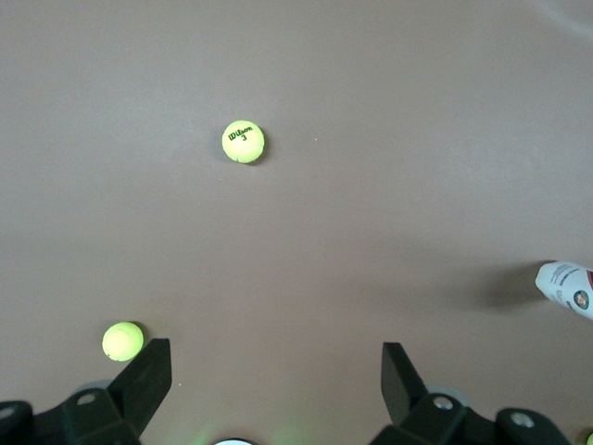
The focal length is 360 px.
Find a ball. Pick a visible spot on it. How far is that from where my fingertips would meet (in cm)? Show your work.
Where the fingertips would meet: pixel (276, 362), depth ≈ 16.4 cm
Ball: pixel (242, 136), depth ≈ 57.2 cm
Forward = object depth − fingertip depth = 57.2 − 16.4 = 40.8 cm
Right of the fingertips ≈ -8.1 cm
Down from the fingertips ≈ -20.5 cm
Distance = √(forward² + right² + down²) = √(40.8² + (-8.1)² + (-20.5)²) = 46.4 cm
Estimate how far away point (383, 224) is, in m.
0.647
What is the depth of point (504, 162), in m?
0.628
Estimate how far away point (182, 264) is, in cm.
66.5
